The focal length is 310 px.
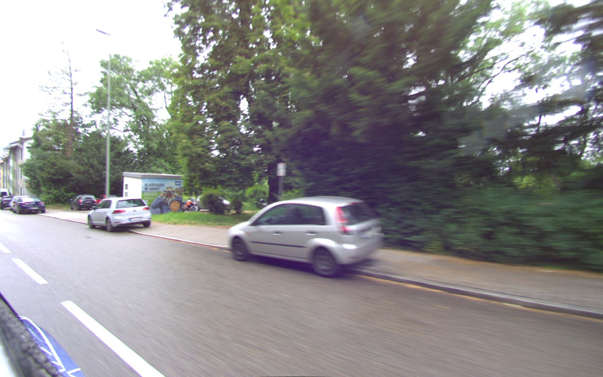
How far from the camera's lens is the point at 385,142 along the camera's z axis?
8.00 meters

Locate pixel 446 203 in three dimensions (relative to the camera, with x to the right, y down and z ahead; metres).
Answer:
(3.49, 0.36, 7.31)

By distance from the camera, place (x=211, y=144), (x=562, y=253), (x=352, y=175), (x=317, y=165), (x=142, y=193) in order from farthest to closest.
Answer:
(x=142, y=193) → (x=211, y=144) → (x=317, y=165) → (x=352, y=175) → (x=562, y=253)

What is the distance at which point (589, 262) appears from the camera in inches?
226

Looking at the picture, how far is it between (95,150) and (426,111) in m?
37.9

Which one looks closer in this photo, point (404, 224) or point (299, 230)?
point (299, 230)

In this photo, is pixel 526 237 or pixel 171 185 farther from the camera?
pixel 171 185

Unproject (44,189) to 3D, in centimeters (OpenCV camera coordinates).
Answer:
(-2753, 27, 3416)

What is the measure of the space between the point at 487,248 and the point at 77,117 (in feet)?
165

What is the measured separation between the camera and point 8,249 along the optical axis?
363 inches

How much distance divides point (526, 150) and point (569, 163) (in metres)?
0.90

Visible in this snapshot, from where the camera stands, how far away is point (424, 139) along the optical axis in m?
7.38

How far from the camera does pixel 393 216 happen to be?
27.4 feet

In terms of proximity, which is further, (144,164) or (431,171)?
(144,164)

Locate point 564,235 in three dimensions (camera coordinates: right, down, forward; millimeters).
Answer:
(4998, 875, 5841)

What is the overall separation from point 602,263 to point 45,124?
4873cm

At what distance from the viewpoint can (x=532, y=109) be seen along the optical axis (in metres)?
6.37

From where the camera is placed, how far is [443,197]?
7293 millimetres

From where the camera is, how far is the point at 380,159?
825 centimetres

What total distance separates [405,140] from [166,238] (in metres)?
8.98

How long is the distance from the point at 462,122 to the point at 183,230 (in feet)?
38.7

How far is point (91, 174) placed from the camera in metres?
33.9

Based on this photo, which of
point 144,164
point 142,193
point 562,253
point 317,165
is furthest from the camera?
point 144,164
